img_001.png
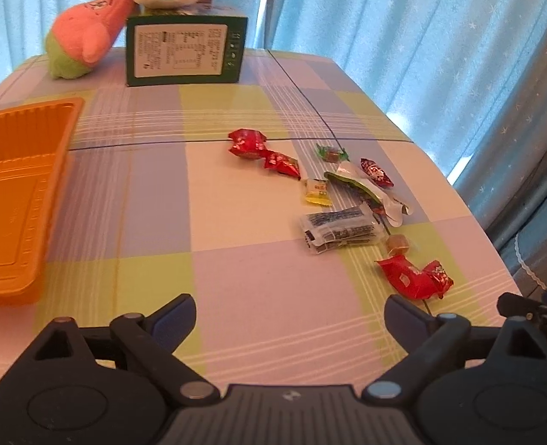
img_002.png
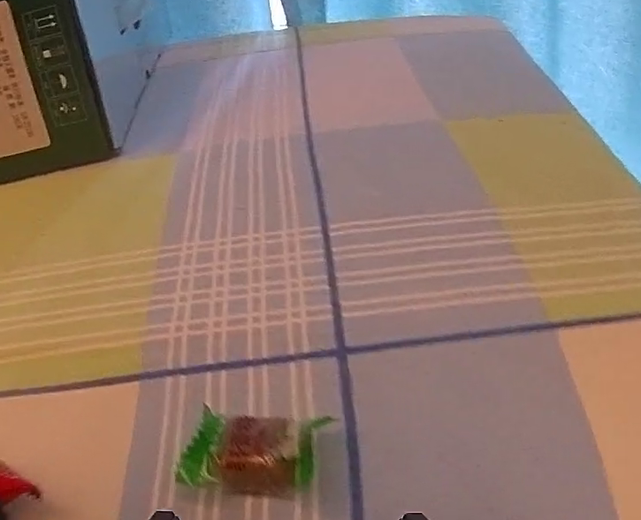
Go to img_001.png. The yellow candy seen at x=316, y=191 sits 0.369 meters from the camera.
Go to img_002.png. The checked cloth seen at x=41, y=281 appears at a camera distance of 0.287 meters.
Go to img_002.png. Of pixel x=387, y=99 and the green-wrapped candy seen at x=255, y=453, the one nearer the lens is the green-wrapped candy seen at x=255, y=453.
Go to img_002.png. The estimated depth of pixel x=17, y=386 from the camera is 0.234 meters.
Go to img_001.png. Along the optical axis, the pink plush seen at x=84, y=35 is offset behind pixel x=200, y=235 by 0.113 meters.
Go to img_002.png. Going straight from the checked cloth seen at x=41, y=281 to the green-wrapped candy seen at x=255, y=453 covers 0.157 meters.
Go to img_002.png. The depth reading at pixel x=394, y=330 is 0.238 meters.
